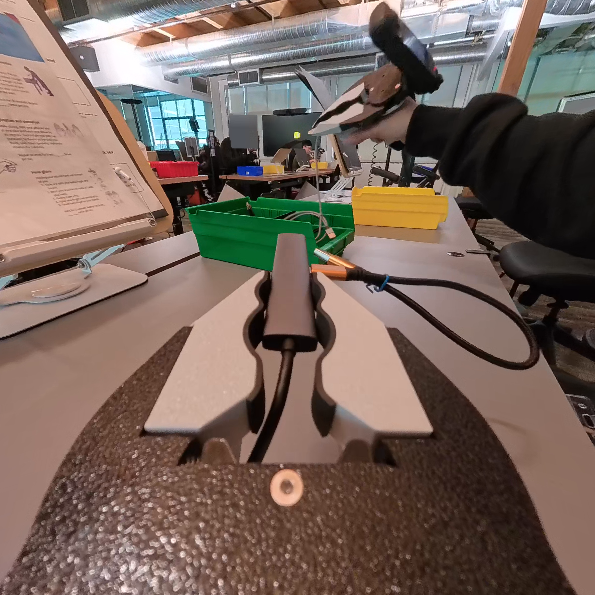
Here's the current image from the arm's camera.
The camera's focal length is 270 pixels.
The camera sees the yellow bin at (398, 208) at a depth of 853 mm.
Seen from the camera, the green bin at (246, 239) lies at a depth of 499 mm.
In the depth comparison of the dark grey hub adapter at (289, 294) and the document stand at (55, 287), the closer one is the dark grey hub adapter.
In the real scene, the spot at pixel (3, 365) and the yellow bin at (398, 208) are separated by 921 mm, point to point.
